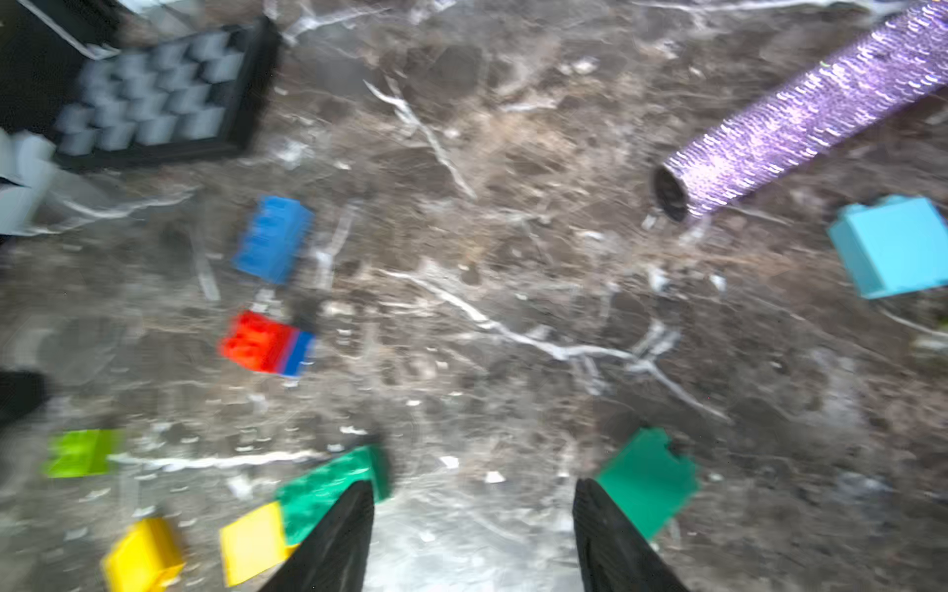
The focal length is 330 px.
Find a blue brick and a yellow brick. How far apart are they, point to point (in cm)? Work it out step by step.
Blue brick: at (281, 223), depth ≈ 26.8 cm
Yellow brick: at (255, 547), depth ≈ 20.6 cm
Offset in the image plane ≈ 20.3 cm
Depth offset = 26.8 - 20.6 = 6.2 cm
Straight-line distance = √(offset in the image plane² + depth offset²) = √(20.3² + 6.2²) = 21.2 cm
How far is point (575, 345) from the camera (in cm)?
20.1
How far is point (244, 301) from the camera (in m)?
0.284
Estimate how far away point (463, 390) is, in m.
0.213
